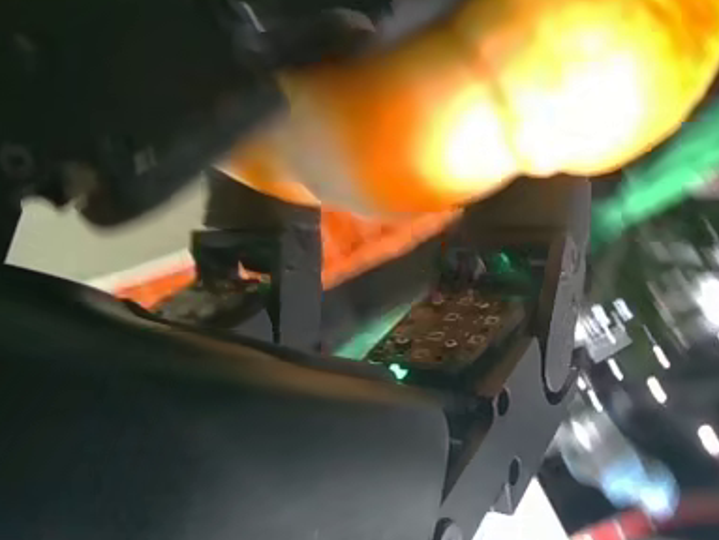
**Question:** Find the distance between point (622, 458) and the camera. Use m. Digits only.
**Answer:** 1.13

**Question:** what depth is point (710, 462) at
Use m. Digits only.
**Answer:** 4.42

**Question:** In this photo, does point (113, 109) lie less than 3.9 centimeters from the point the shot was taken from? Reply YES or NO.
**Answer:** NO

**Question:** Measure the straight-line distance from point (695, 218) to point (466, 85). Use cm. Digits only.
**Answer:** 439

